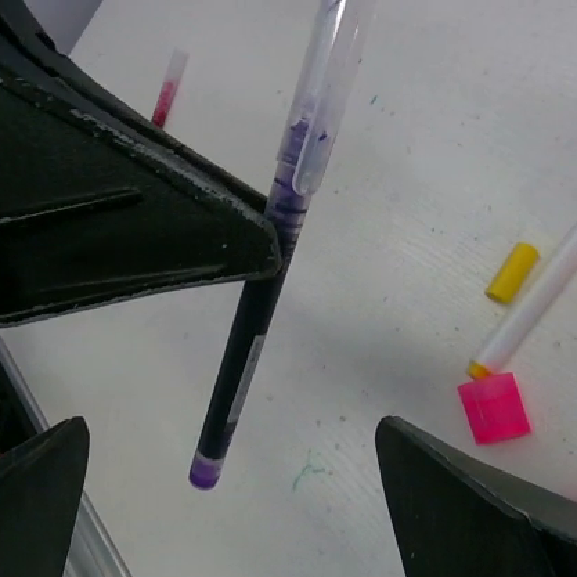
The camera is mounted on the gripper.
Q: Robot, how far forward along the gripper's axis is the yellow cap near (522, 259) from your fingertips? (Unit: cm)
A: 12.4
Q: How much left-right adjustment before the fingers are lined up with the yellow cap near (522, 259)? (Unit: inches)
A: right by 5.7
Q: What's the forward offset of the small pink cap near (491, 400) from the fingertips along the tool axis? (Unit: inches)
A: 2.5
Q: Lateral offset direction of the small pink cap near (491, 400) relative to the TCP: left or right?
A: right
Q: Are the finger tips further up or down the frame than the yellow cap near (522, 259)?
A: down
